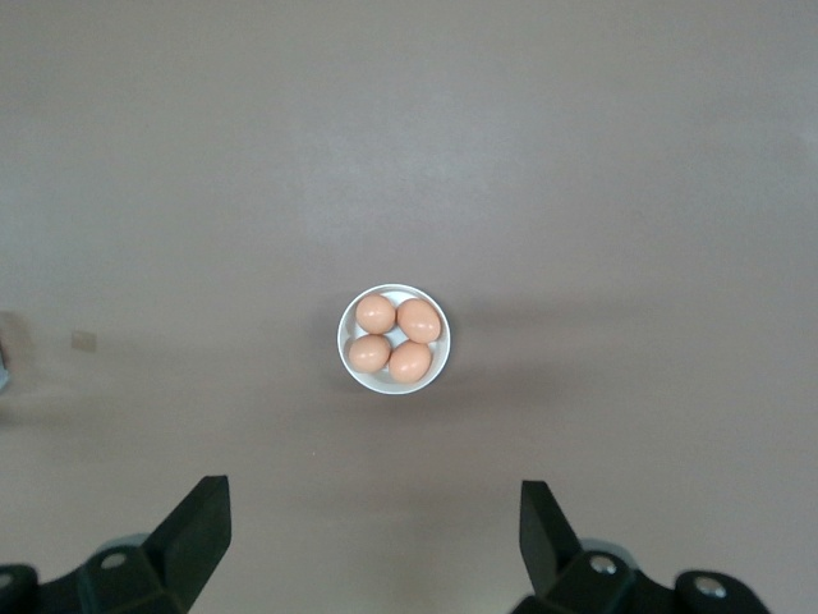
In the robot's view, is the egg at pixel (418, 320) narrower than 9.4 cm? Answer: Yep
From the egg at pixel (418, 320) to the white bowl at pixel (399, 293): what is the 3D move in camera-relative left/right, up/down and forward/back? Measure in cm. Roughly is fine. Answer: 2 cm left; 3 cm up; 3 cm forward
